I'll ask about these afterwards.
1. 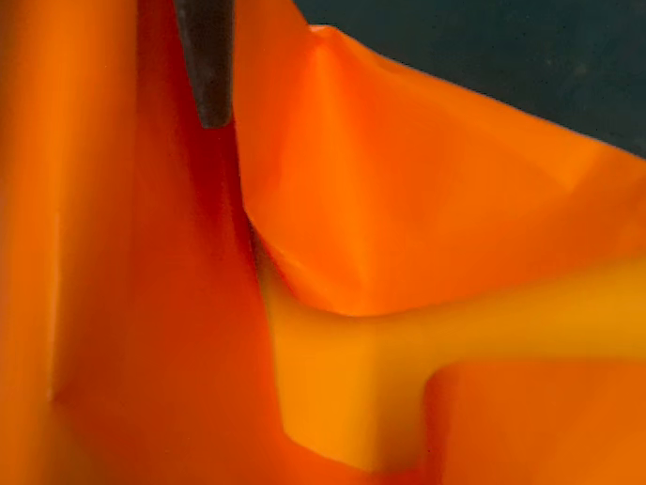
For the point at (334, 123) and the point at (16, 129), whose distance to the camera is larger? point at (334, 123)
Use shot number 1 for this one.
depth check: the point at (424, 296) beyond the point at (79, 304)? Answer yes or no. Yes
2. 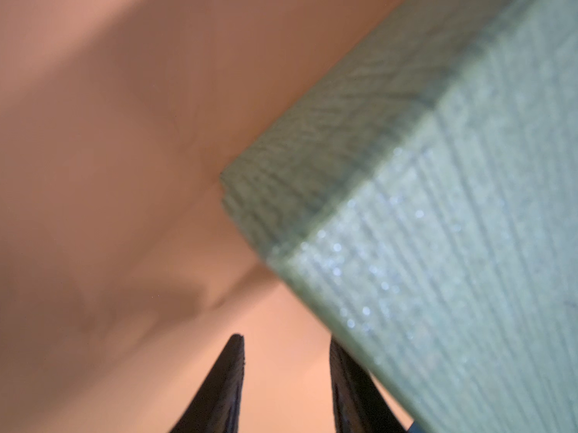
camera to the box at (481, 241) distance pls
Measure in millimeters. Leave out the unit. 53
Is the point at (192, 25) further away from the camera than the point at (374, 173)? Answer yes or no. Yes
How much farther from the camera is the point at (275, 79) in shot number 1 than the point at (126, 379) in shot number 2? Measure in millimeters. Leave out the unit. 31
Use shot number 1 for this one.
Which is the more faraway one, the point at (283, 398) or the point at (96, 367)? point at (283, 398)
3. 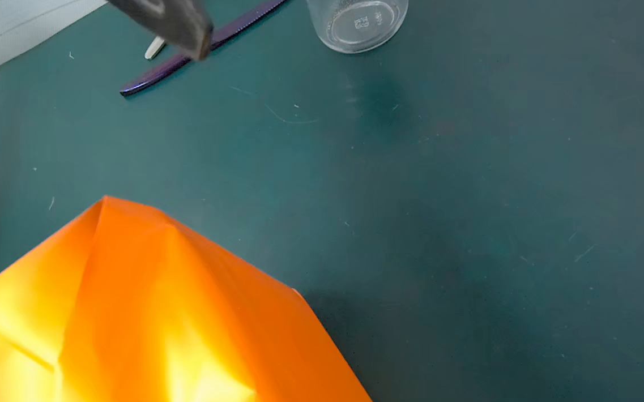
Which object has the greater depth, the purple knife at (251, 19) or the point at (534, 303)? purple knife at (251, 19)
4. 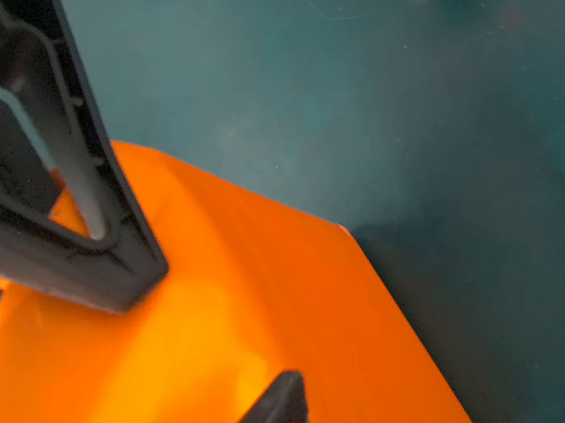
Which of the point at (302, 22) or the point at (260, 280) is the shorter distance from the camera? point at (260, 280)
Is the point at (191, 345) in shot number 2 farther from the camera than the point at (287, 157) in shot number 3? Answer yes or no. No
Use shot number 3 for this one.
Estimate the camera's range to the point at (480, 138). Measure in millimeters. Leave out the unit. 286
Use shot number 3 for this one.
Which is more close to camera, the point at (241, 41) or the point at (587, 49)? point at (587, 49)
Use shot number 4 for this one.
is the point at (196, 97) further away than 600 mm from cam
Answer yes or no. No
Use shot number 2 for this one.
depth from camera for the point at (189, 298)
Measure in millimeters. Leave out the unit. 103
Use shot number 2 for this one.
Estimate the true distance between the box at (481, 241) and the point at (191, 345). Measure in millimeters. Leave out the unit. 107
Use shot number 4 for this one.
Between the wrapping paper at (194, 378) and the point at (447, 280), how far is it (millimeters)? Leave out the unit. 143
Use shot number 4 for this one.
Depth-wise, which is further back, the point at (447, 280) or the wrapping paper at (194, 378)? point at (447, 280)
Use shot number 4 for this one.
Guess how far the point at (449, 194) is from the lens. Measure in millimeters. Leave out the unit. 241
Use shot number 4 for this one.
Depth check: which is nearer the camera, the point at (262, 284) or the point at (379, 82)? point at (262, 284)
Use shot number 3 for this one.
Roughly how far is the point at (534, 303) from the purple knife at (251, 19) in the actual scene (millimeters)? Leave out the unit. 365
